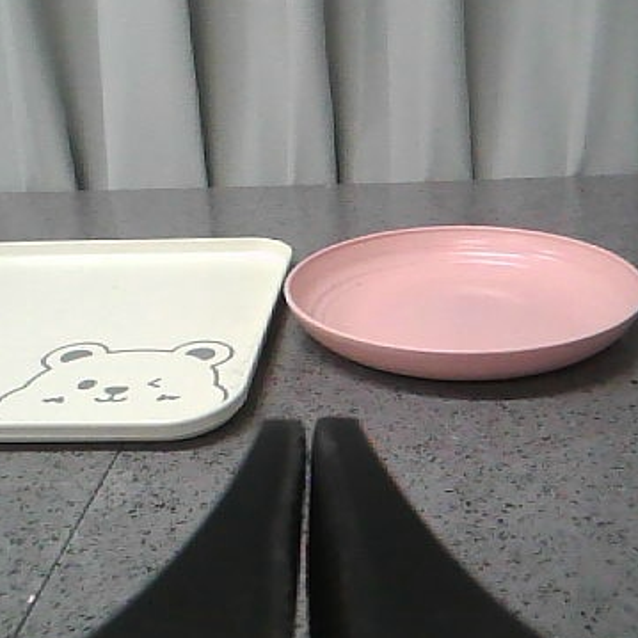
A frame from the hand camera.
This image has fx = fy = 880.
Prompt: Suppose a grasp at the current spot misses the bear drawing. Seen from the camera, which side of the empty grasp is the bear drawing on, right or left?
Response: left

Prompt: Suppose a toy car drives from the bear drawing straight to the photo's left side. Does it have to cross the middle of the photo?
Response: no

